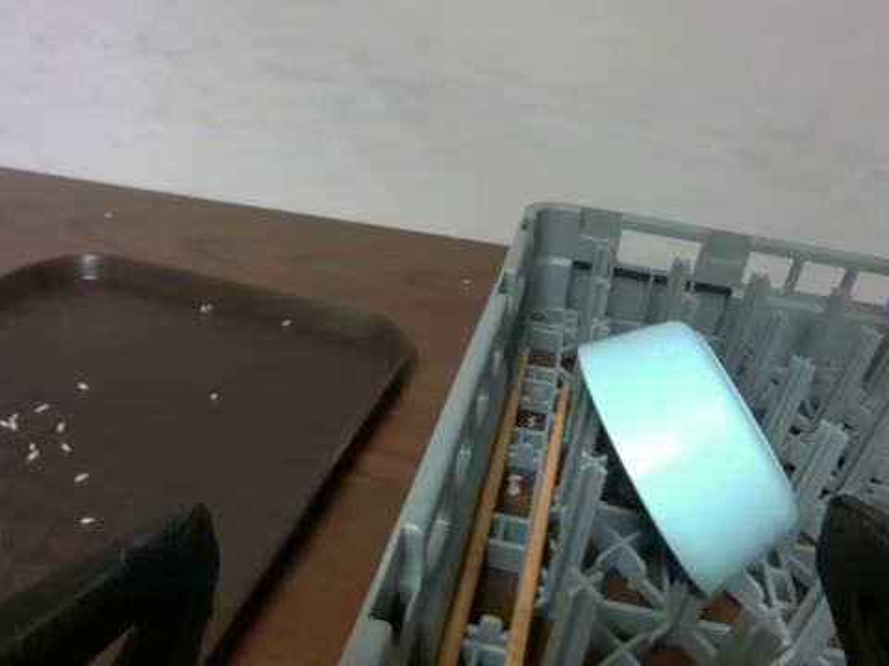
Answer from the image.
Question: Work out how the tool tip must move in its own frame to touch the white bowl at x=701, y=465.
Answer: right 2.6 inches; down 2.4 inches; forward 4.1 inches

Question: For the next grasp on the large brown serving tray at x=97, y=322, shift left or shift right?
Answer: left

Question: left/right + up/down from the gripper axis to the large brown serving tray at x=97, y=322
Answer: left 11.4 inches; down 3.7 inches

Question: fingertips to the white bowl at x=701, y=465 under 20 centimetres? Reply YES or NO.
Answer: YES

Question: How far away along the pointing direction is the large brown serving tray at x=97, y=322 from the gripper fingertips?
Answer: 11.9 inches

